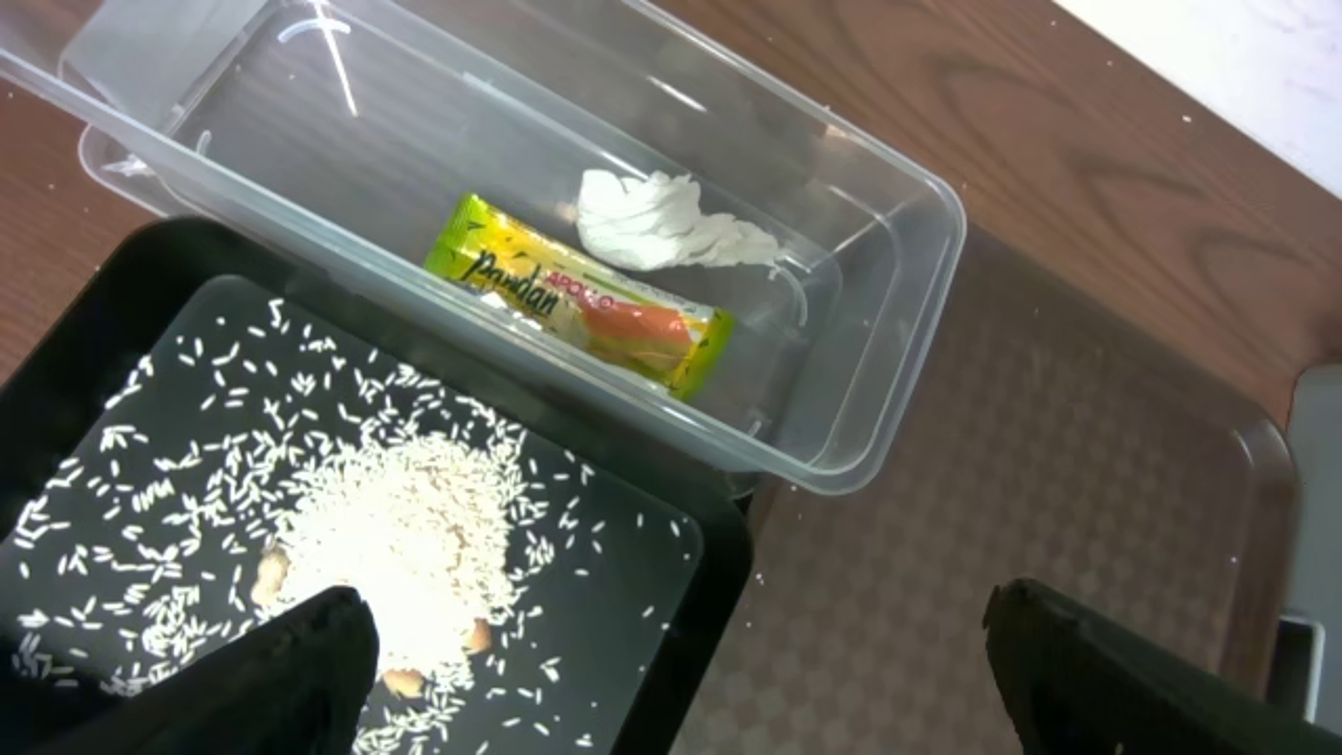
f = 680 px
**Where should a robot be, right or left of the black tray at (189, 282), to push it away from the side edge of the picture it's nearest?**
Left

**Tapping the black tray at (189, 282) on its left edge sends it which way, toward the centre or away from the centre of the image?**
Toward the centre

